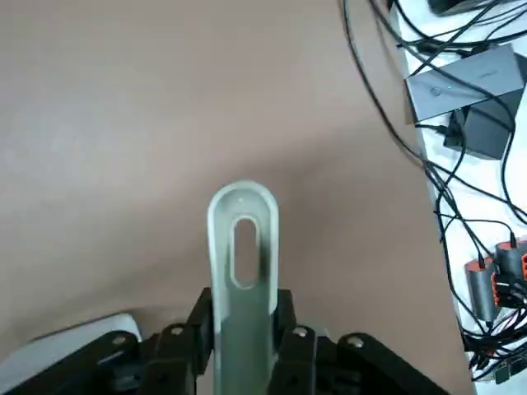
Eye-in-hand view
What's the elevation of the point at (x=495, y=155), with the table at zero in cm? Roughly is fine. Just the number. 2
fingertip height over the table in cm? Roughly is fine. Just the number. 27
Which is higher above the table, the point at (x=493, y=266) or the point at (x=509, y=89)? point at (x=509, y=89)
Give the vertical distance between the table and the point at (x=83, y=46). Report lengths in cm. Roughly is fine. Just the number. 0
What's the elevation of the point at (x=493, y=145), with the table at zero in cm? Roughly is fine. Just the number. 2
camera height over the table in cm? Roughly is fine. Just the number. 41
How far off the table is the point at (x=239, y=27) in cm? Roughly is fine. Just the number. 0
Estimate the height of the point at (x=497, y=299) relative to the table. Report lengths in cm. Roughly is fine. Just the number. 3
